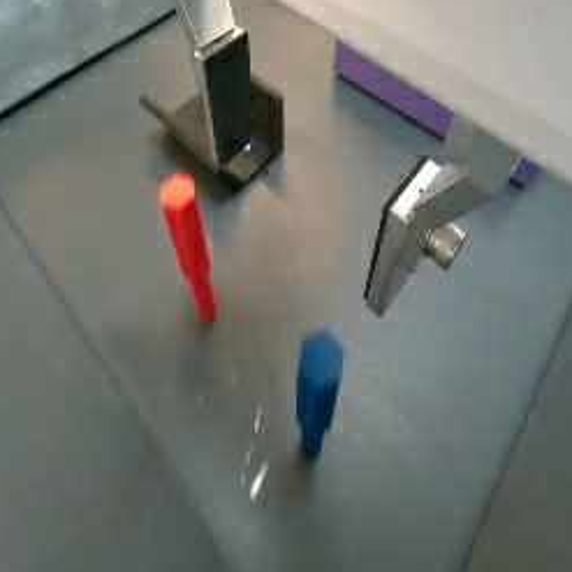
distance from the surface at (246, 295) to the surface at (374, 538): 16.3 cm
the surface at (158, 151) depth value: 38.4 cm
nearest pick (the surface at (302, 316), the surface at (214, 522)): the surface at (214, 522)
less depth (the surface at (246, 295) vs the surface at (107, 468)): the surface at (107, 468)
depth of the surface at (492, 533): 21.5 cm
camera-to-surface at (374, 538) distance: 22.5 cm
